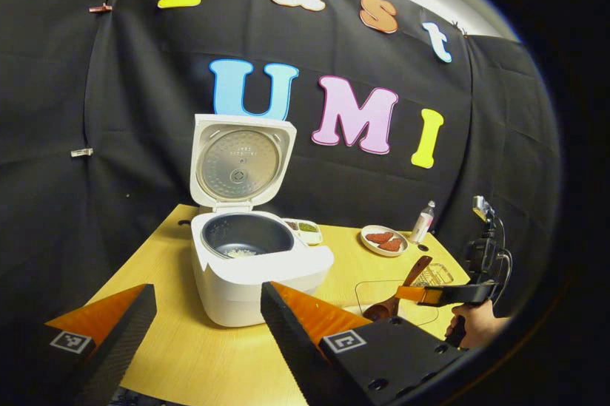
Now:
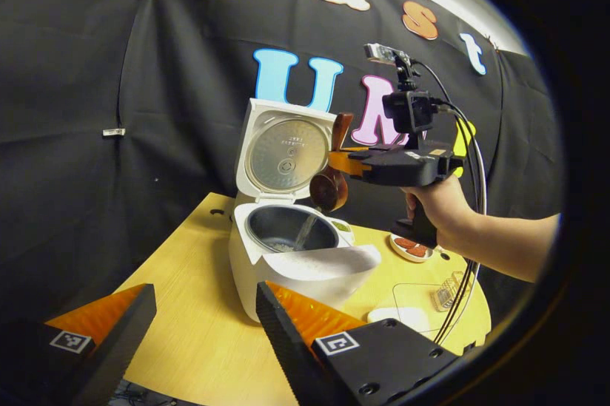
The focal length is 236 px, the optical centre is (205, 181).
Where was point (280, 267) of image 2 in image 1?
[227, 273]
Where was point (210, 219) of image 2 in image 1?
[177, 229]
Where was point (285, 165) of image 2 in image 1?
[237, 174]
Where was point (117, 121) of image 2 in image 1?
[84, 141]
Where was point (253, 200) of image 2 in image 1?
[210, 210]
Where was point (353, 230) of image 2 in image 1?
[321, 230]
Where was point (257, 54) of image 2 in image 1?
[213, 65]
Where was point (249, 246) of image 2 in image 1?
[202, 255]
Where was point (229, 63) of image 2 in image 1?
[187, 77]
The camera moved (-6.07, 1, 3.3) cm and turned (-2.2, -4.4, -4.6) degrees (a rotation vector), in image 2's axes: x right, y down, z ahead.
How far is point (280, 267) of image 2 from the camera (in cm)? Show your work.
Same point in image 1: (227, 273)
Lens distortion: too large to triangulate
Depth ≈ 30.2 cm
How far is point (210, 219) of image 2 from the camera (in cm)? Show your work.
Same point in image 1: (177, 229)
Lens distortion: too large to triangulate
Depth ≈ 76.3 cm
